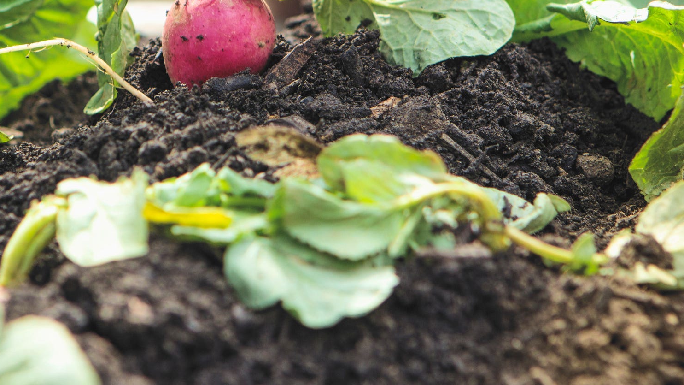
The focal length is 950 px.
Q: What distance is the radish plant at x=295, y=224 from the camera at?
A: around 21.8 cm
Q: Give me the depth of the white thin root at x=44, y=47.
A: around 30.0 cm
